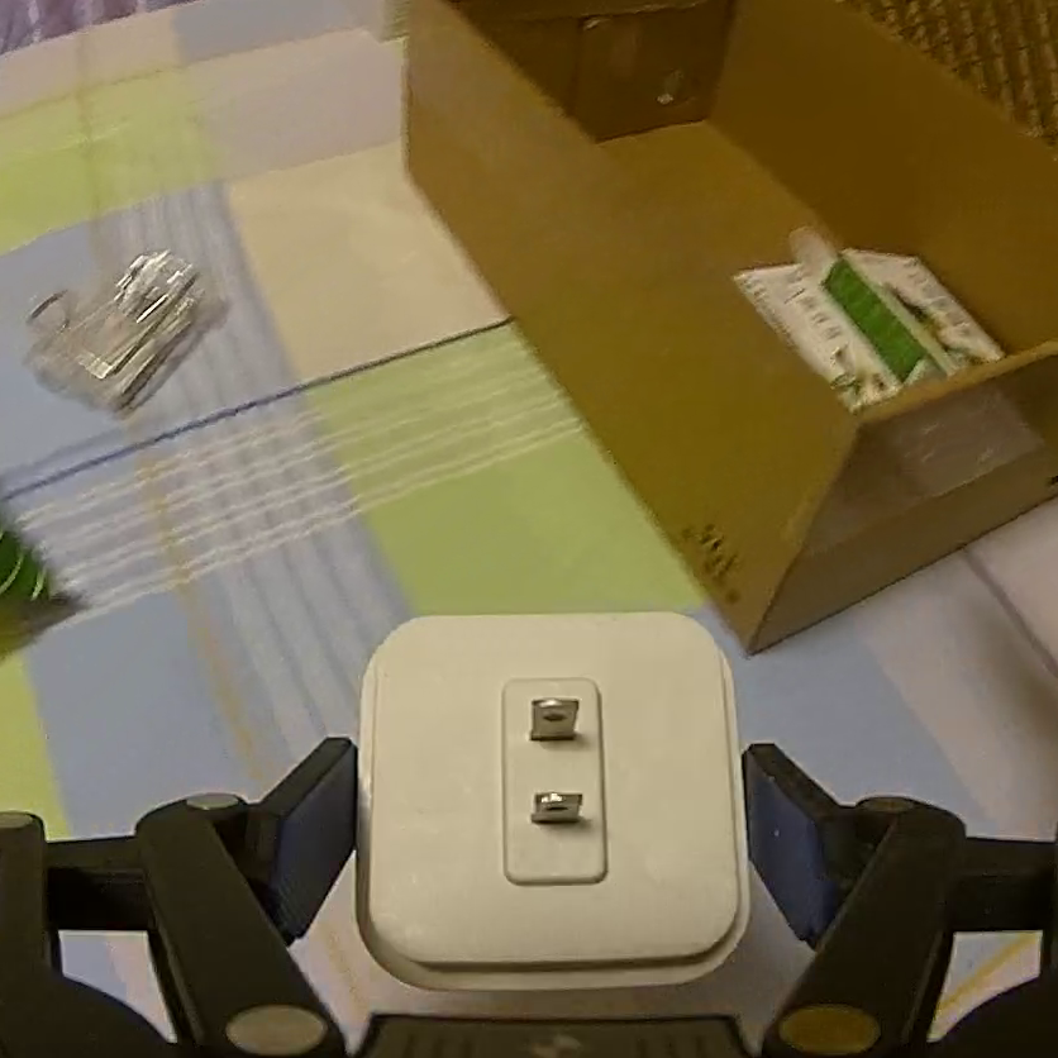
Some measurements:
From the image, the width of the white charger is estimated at 6 centimetres.
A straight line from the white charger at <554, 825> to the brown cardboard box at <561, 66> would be 47 centimetres long.
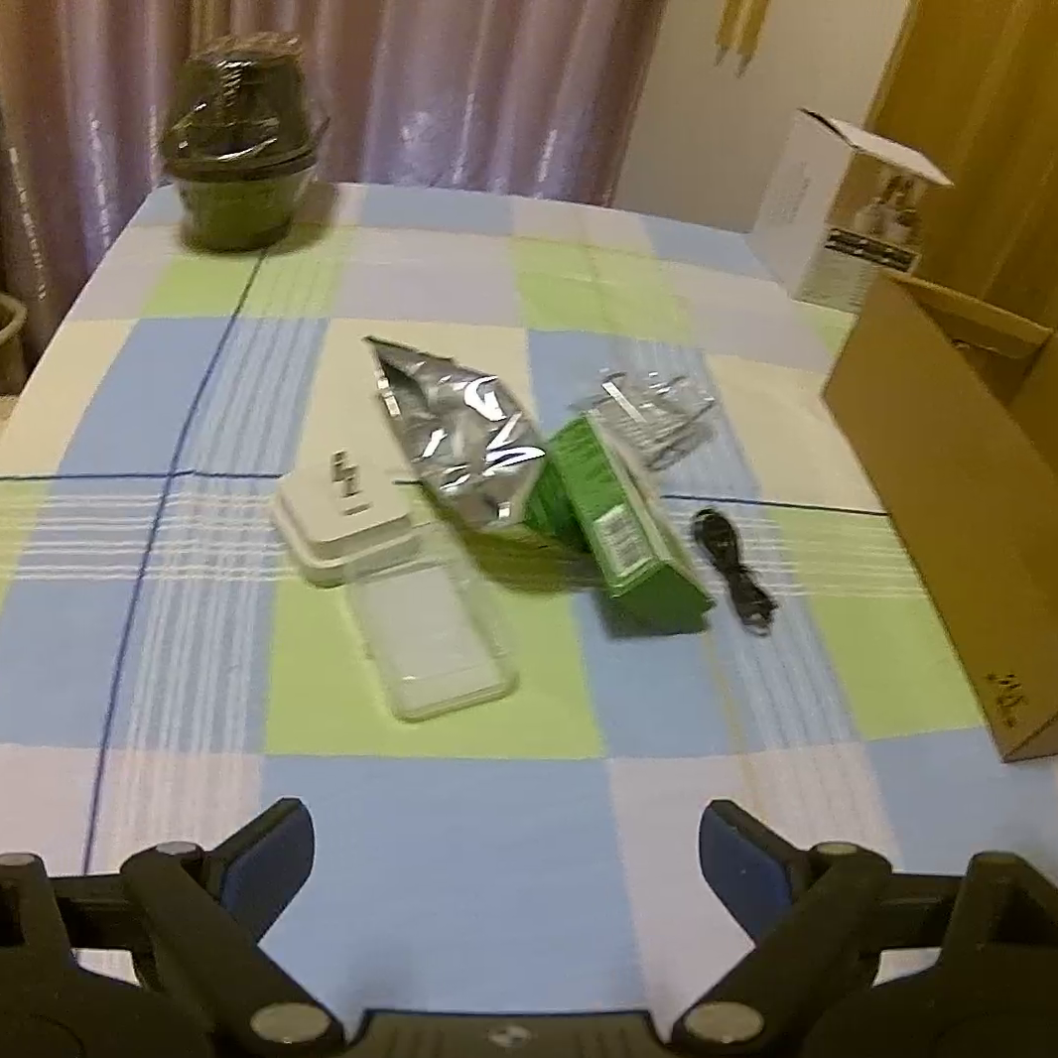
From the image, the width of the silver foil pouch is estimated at 7 centimetres.
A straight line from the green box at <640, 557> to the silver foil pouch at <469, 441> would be 12 centimetres long.
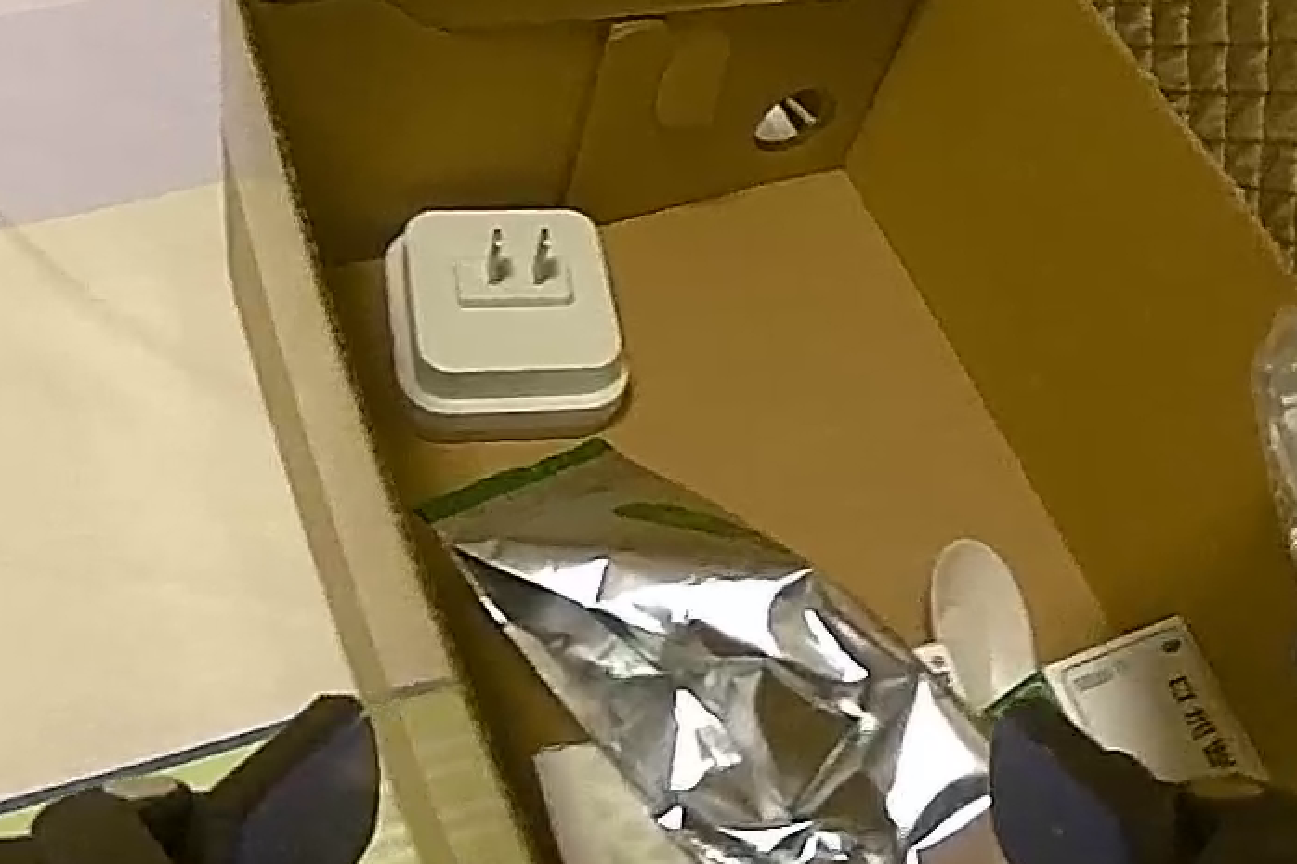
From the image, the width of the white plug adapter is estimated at 6 centimetres.
